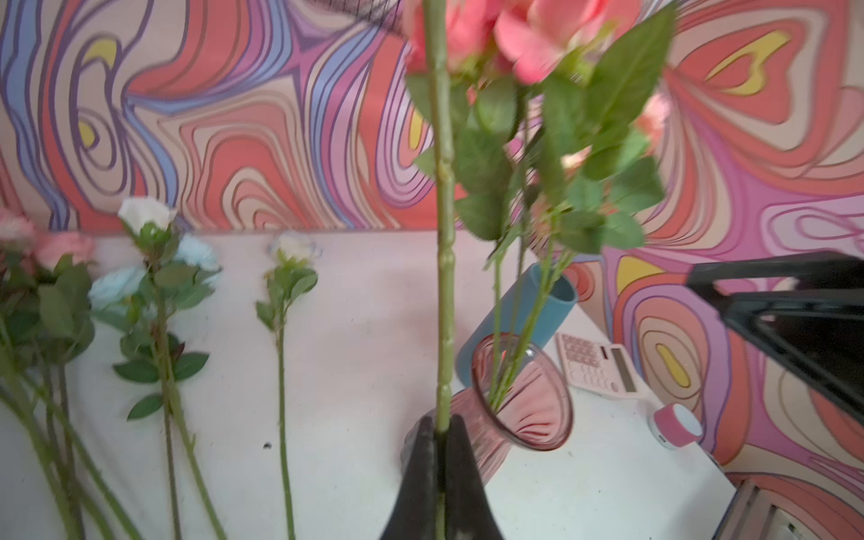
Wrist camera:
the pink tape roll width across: 8.0 centimetres
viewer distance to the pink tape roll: 53.8 centimetres
